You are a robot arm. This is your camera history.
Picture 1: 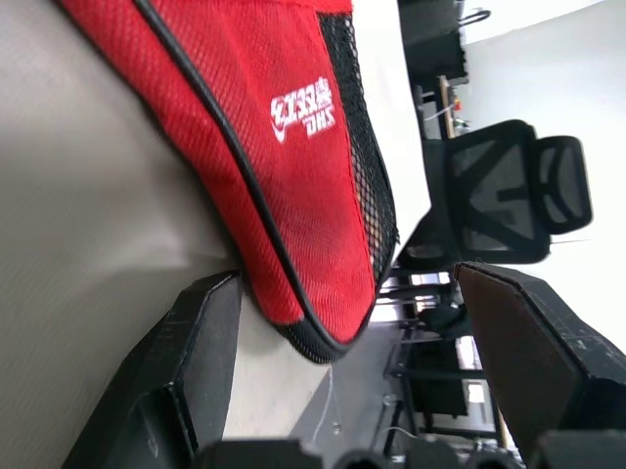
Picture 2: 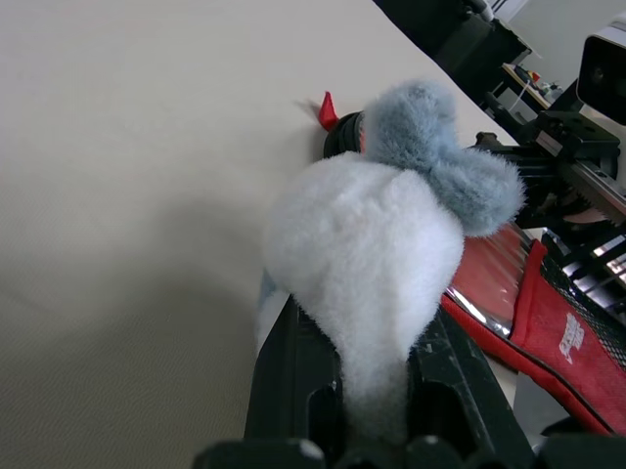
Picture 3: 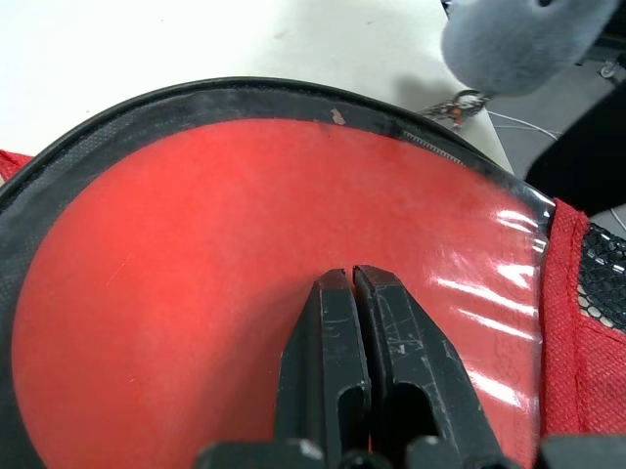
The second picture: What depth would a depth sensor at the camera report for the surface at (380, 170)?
Approximately 7.7 centimeters.
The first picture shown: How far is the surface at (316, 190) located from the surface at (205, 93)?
Approximately 4.7 centimeters.
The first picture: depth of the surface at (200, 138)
Approximately 8.1 centimeters.
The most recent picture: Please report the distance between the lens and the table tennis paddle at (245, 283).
10.3 centimeters.
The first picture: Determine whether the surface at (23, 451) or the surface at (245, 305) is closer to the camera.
The surface at (23, 451) is the nearer one.
